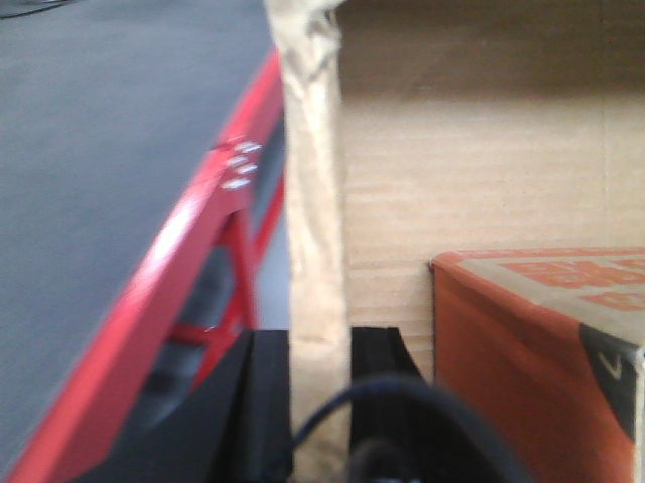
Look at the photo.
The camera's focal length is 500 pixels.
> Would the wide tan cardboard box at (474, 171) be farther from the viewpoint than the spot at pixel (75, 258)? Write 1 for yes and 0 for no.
0
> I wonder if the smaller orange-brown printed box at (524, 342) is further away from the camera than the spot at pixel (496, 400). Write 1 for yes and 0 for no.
0
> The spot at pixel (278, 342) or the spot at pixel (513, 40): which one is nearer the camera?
the spot at pixel (278, 342)
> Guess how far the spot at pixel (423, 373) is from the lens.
26.2 centimetres
